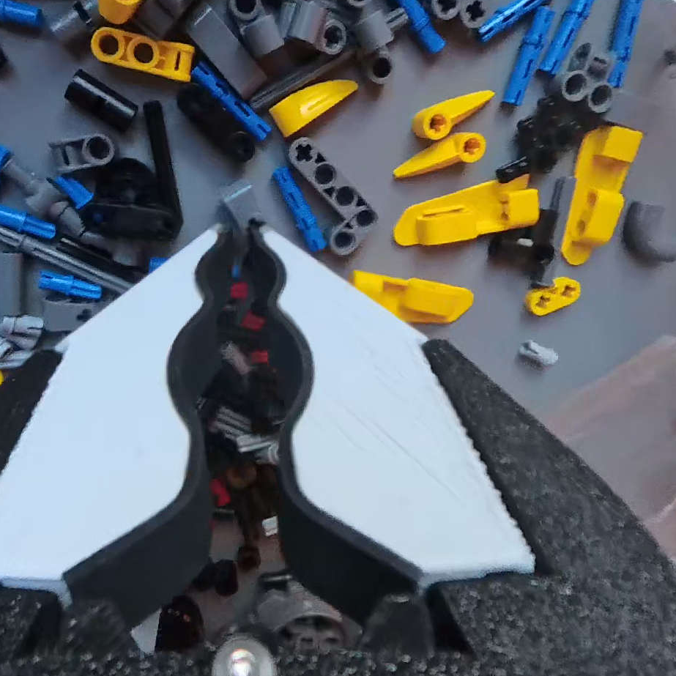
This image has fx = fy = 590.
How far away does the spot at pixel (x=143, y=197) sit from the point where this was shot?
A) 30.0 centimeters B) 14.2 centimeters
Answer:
B
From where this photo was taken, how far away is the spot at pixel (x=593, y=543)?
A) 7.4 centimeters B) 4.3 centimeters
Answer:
A
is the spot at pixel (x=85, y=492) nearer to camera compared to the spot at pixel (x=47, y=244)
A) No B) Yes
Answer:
B
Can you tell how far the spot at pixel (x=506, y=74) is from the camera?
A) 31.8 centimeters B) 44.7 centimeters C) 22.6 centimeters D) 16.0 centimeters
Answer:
D
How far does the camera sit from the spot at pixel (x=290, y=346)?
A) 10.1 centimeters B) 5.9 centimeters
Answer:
A
